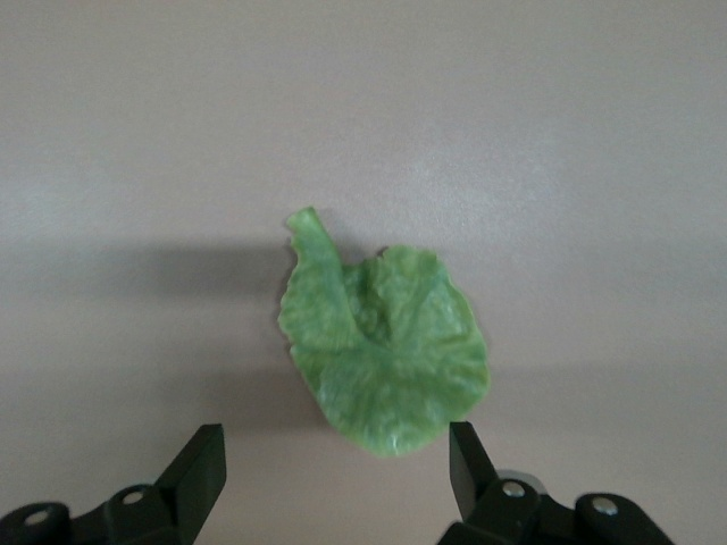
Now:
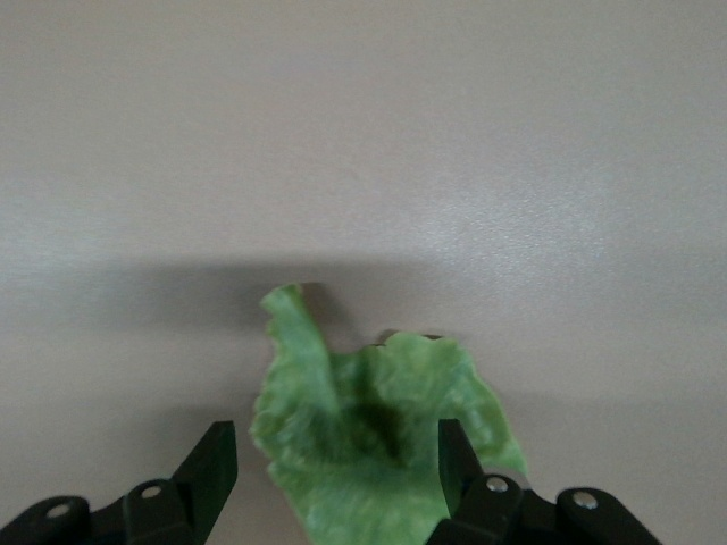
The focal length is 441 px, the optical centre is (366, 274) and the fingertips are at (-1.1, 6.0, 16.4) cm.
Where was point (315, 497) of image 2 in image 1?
[326, 375]
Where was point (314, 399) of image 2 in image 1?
[328, 293]
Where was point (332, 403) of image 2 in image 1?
[341, 299]
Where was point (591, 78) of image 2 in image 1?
[545, 53]
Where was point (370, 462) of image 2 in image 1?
[370, 345]
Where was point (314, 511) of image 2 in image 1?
[324, 386]
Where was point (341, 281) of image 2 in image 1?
[348, 207]
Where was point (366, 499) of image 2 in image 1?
[366, 373]
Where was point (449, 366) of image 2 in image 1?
[430, 274]
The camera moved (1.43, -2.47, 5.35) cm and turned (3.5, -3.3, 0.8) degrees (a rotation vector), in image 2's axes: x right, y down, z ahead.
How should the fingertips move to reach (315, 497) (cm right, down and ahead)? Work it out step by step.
In image 1: (326, 375)
Lens distortion: small
Without the rotation = (326, 375) rotated by (-3.5, 3.3, -0.8) degrees = (353, 404)
Disparity in y = 404 − 497 = -93 px
Pixels from centre = 404 − 274 = 130 px
Depth = (focal length × move down − pixels from centre × move ahead) ÷ disparity = (441 × (-2.47) − 130 × 5.35) ÷ (-93) = (-1089.27 − 695.5) ÷ (-93) = -1784.77 ÷ (-93) = 19.2 cm
Right of the camera = (x − centre x) × depth ÷ focal length = (315 − 366) × 19.2 ÷ 441 = -2.2 cm
Down from the camera = (y − centre y) × depth ÷ focal length = (497 − 274) × 19.2 ÷ 441 = 9.7 cm
From the fingertips = (right, down, depth) − fingertips = (-2.2, 9.7, 19.2) − (-1.1, 6.0, 16.4) = (-1.1, 3.7, 2.8) cm
Is that point where the fingertips would close? no
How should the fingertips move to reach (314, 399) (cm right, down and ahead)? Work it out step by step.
In image 1: (328, 293)
Lens distortion: small
Without the rotation = (328, 293) rotated by (-3.5, 3.3, -0.8) degrees = (354, 320)
Disparity in y = 320 − 399 = -79 px
Pixels from centre = 320 − 274 = 46 px
Depth = (focal length × move down − pixels from centre × move ahead) ÷ disparity = (441 × (-2.47) − 46 × 5.35) ÷ (-79) = (-1089.27 − 246.1) ÷ (-79) = -1335.37 ÷ (-79) = 16.9 cm
Right of the camera = (x − centre x) × depth ÷ focal length = (314 − 366) × 16.9 ÷ 441 = -2.0 cm
Down from the camera = (y − centre y) × depth ÷ focal length = (399 − 274) × 16.9 ÷ 441 = 4.8 cm
From the fingertips = (right, down, depth) − fingertips = (-2.0, 4.8, 16.9) − (-1.1, 6.0, 16.4) = (-0.9, -1.2, 0.5) cm
Is that point where the fingertips would close? maybe
